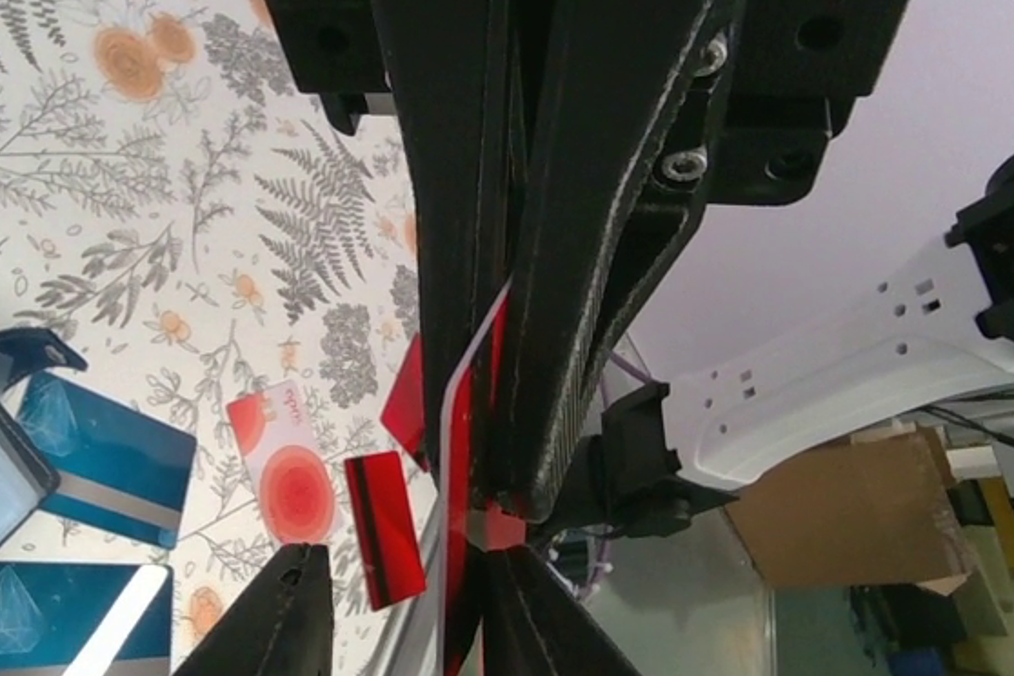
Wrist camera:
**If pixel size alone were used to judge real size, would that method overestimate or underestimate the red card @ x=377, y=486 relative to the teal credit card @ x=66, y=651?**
underestimate

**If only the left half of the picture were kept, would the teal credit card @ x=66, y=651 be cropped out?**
no

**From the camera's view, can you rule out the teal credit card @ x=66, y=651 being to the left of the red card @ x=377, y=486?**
no

